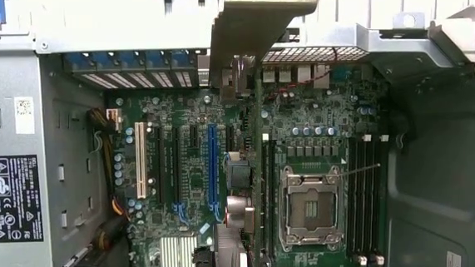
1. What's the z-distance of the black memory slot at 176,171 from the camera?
381 mm
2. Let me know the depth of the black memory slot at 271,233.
388 mm
